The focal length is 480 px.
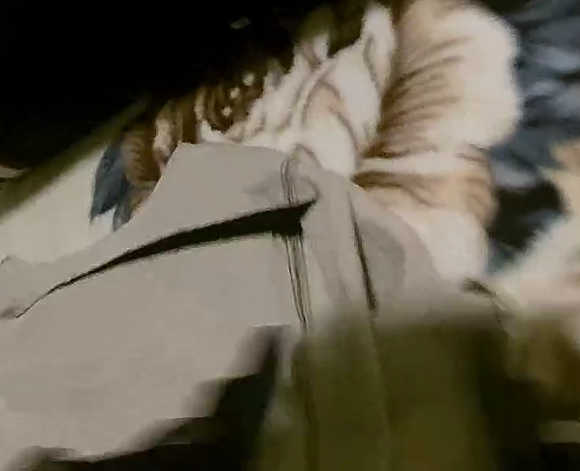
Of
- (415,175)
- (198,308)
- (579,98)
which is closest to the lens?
(579,98)

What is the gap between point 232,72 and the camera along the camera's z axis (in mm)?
227

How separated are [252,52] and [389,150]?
0.294 ft

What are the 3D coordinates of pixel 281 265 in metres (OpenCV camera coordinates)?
(-0.003, 0.012, 0.186)

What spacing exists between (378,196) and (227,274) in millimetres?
72

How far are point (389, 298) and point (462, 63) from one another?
95 millimetres

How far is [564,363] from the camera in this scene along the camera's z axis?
144 mm

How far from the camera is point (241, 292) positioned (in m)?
0.200

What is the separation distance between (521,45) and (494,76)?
1.7 centimetres

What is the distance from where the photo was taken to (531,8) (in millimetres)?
154

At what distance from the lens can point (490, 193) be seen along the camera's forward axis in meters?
0.161

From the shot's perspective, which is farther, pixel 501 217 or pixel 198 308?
pixel 198 308

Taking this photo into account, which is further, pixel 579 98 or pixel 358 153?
pixel 358 153

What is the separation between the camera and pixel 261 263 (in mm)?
193

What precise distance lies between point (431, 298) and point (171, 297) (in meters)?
0.129

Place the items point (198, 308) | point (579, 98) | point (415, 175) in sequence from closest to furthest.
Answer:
point (579, 98) → point (415, 175) → point (198, 308)

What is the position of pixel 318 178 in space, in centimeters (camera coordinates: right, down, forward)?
(1.0, -2.1, 17.5)

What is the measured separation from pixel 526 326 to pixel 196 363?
14.1cm

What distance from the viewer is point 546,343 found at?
148 mm

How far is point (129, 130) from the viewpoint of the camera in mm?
267

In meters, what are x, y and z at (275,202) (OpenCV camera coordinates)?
(-0.006, -0.013, 0.187)

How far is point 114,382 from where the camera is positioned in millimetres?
240
